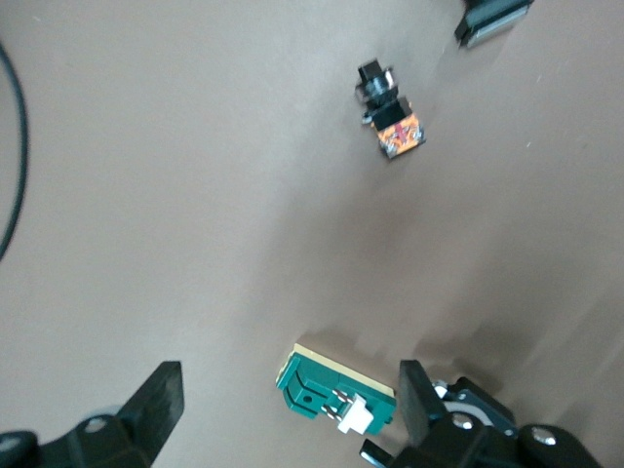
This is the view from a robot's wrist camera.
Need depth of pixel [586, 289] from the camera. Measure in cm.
I'd say 37.0 cm.

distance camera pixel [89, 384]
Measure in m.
Roughly 0.427 m from the viewpoint.

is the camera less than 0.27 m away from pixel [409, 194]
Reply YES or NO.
NO

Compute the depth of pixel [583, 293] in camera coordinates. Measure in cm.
It's 37.2 cm away.

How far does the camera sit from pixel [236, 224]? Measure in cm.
Roughly 36.8 cm from the viewpoint.

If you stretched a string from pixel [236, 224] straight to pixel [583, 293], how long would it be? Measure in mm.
That's roughly 351 mm.

